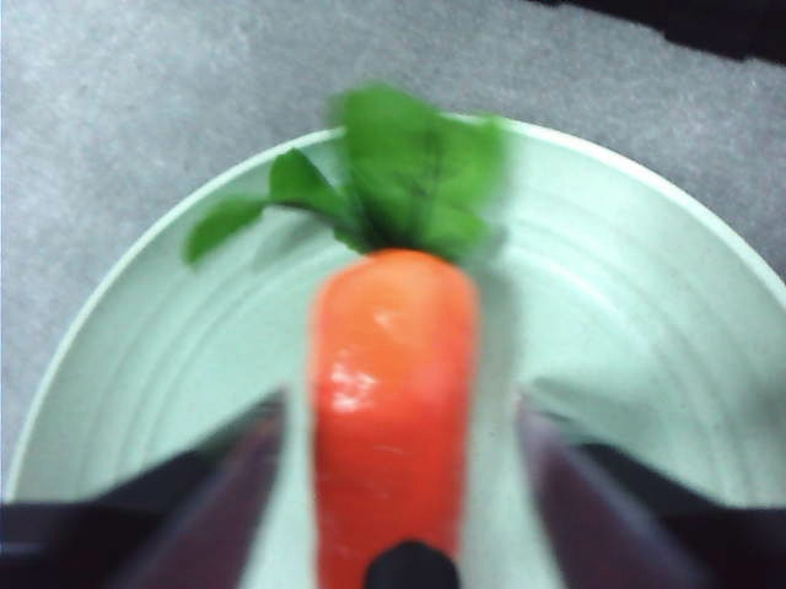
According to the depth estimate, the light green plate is 14 centimetres from the camera.
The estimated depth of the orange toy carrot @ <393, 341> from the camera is 11 centimetres.
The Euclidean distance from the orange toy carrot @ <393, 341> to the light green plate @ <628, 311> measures 7 centimetres.
